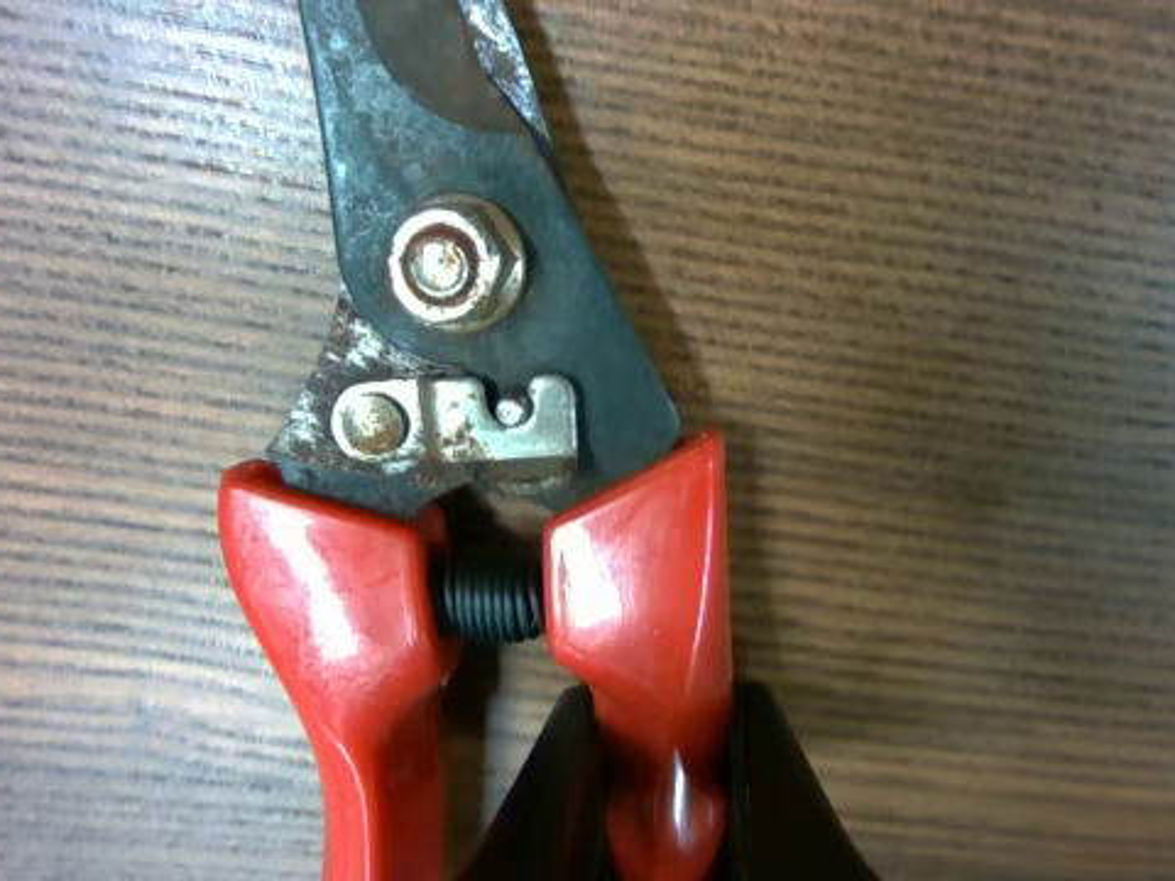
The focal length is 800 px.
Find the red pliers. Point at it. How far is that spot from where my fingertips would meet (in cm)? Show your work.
Where the fingertips would meet: pixel (668, 724), depth ≈ 9.5 cm
Red pliers: pixel (485, 392), depth ≈ 7.6 cm
Forward = object depth - fingertip depth = 7.6 - 9.5 = -1.9 cm
Right of the fingertips ≈ -1.7 cm
Down from the fingertips ≈ -3.9 cm
Straight-line distance = sqrt(forward^2 + right^2 + down^2) = sqrt((-1.9)^2 + (-1.7)^2 + (-3.9)^2) = 4.7 cm
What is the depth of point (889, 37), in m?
0.08
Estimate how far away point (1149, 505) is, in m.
0.09
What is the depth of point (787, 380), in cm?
8.7
